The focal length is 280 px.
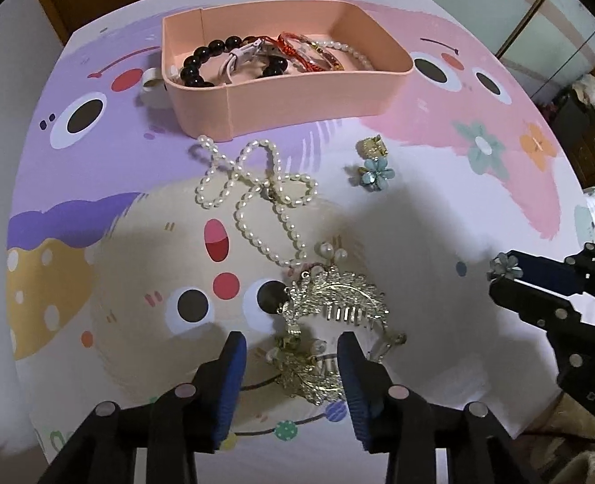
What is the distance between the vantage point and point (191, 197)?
15.9cm

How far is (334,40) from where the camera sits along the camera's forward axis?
224mm

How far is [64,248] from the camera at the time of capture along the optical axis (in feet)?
0.46

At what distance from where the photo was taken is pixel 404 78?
0.522 feet

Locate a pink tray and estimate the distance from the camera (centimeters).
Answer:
(289,101), 15.7 centimeters

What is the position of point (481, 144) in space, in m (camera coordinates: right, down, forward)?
(0.175, -0.097, 0.208)

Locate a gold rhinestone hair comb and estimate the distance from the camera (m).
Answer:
(334,307), 0.148 m

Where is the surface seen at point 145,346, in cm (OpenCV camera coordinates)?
(-8.6, 5.7, 13.0)

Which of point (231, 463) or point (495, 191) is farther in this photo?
point (495, 191)

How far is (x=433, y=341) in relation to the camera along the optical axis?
0.15 m

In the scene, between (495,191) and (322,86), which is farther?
(495,191)

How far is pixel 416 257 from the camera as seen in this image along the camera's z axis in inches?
6.43

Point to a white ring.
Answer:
[151,84]

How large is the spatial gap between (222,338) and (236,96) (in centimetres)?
13.5

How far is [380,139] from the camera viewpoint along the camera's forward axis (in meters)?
0.18

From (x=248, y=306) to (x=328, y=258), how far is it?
5.2 centimetres

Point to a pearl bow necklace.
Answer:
[254,190]

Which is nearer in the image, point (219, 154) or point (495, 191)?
point (219, 154)

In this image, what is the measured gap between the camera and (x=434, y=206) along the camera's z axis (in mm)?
177

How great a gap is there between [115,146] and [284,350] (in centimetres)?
18.7

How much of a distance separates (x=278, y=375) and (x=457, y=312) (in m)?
0.12
